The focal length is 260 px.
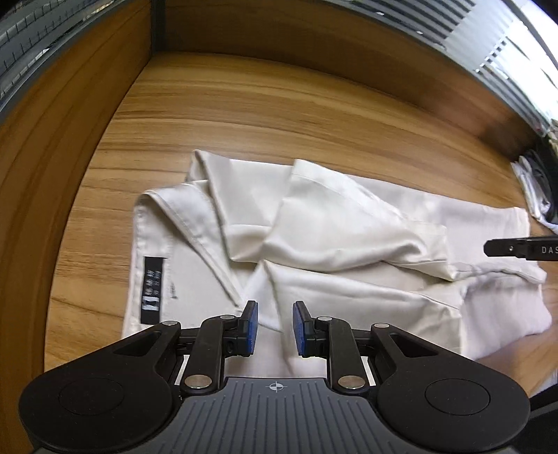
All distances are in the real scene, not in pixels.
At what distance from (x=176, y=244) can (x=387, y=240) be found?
177mm

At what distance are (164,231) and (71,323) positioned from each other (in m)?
0.106

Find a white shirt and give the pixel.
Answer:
[349,227]

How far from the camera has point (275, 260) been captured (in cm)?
19.5

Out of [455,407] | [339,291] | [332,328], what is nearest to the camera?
[455,407]

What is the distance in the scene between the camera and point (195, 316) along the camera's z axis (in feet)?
0.561

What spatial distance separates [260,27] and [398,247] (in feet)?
1.151

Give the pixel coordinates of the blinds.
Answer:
[488, 42]

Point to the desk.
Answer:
[279,115]

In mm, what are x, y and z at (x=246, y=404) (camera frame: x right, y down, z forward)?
(-9, 39, 52)

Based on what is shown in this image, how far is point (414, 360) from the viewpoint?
2.60 inches

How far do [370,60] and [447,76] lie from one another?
16.1cm

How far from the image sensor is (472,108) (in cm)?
39.7

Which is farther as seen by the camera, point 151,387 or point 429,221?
point 429,221

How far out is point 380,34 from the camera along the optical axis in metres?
0.288

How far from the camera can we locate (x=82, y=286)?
149 mm

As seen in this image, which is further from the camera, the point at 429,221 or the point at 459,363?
the point at 429,221

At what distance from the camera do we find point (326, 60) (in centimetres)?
34.0

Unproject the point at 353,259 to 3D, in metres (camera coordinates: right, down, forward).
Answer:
(0.057, 0.017, 0.206)

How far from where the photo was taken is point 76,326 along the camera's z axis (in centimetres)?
13.5
